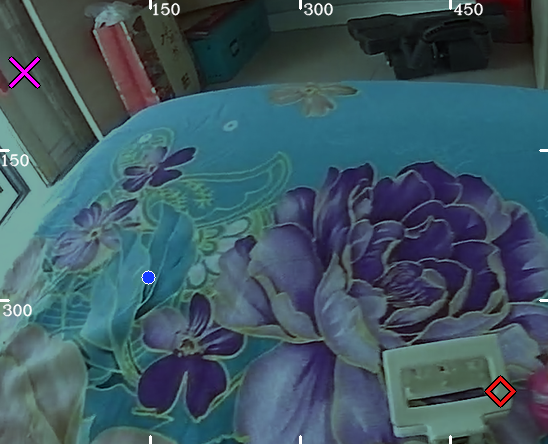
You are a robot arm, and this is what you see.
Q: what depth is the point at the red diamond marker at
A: 175 millimeters
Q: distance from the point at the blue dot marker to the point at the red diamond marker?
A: 226 millimeters
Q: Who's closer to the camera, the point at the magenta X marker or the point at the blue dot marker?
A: the point at the blue dot marker
